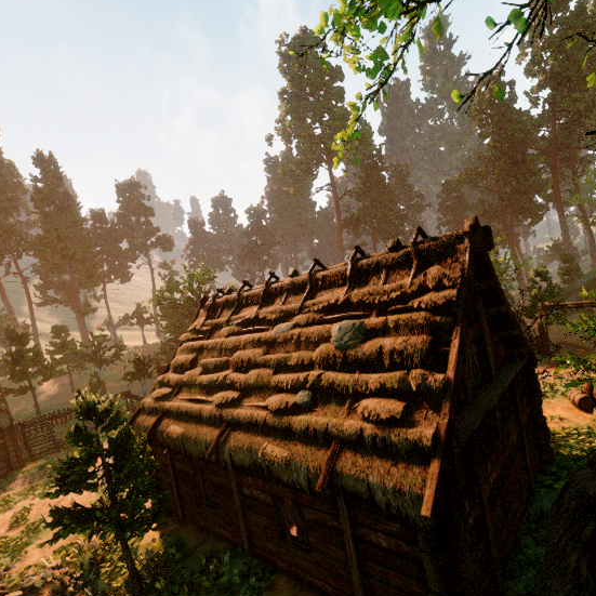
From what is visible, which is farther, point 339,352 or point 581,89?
point 581,89

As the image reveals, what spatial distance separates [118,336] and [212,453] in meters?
69.1

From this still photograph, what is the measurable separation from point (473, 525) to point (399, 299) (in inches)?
196

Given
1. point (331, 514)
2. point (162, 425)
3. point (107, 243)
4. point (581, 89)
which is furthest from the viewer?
point (107, 243)

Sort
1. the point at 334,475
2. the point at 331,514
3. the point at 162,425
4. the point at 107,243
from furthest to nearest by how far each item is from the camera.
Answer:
the point at 107,243 > the point at 162,425 > the point at 331,514 > the point at 334,475

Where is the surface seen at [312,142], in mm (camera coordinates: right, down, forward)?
(2452, -26154, 59741)

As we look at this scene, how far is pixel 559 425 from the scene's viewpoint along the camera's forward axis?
13.5 meters

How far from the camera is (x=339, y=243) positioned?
6737cm

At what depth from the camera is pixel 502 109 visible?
55.7 m

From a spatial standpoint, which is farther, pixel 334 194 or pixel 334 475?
pixel 334 194

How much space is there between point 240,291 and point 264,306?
7.52 feet

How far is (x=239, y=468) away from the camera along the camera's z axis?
9.57 meters

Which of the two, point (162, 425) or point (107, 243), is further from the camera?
point (107, 243)

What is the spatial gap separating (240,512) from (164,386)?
244 inches

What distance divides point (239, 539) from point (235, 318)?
7.24 meters

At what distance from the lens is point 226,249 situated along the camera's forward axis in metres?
80.3

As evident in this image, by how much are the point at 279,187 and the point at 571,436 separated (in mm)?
69810

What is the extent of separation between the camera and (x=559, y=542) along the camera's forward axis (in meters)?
5.29

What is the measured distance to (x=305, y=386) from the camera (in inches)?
341

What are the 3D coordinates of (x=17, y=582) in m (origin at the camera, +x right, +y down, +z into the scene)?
(-9.76, 9.94, 11.92)

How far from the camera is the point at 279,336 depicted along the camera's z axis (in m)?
10.6

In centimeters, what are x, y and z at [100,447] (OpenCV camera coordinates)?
(-581, 441, 1017)

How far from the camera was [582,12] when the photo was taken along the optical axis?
46.5 m
